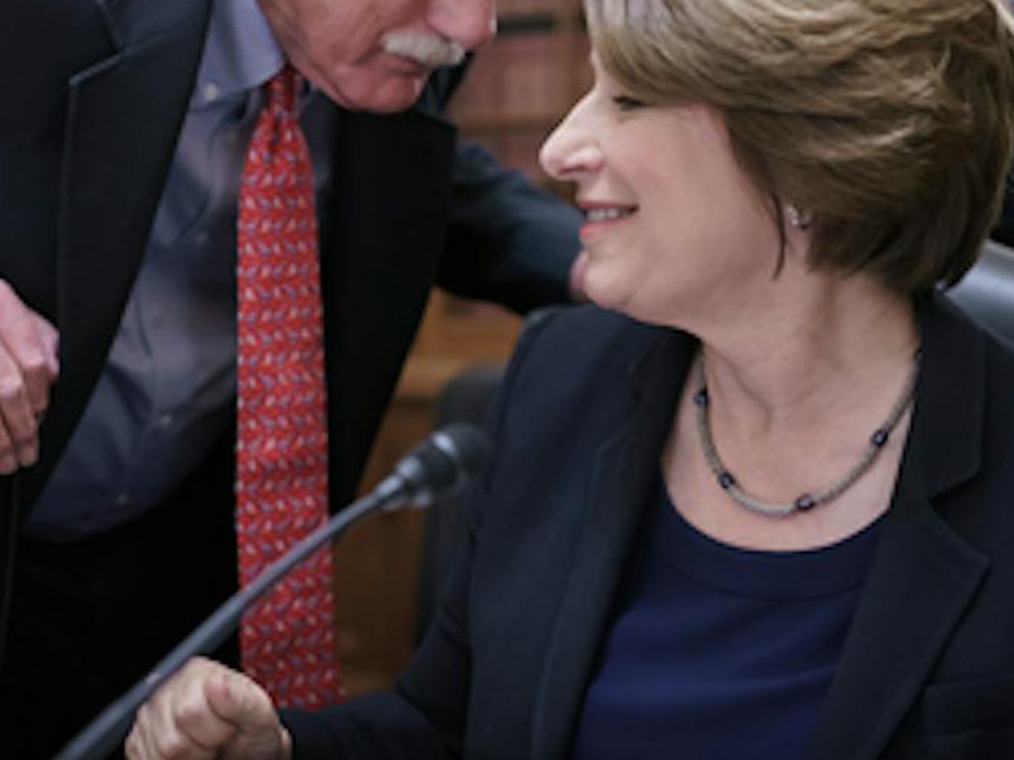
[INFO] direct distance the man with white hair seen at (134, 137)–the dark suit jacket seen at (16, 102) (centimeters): 8.2
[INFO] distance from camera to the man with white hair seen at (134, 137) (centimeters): 199.6
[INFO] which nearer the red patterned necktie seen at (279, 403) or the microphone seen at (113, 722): microphone
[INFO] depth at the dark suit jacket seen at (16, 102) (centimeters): 200.3
